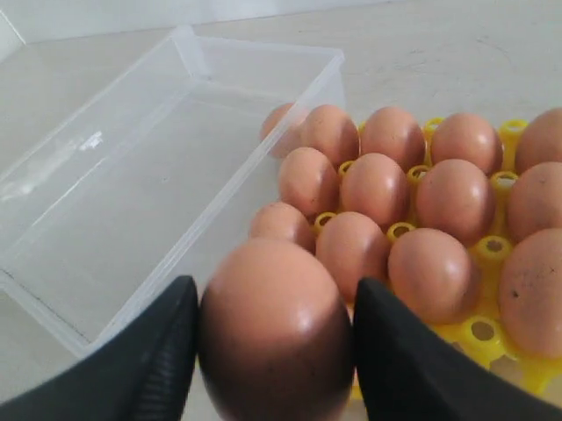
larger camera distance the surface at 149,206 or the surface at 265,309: the surface at 149,206
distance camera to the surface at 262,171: 13.9 inches
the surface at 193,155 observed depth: 18.1 inches
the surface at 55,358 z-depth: 13.2 inches
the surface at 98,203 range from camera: 17.8 inches
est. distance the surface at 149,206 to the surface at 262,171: 5.4 inches
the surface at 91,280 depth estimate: 15.0 inches
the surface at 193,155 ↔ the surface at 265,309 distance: 14.9 inches
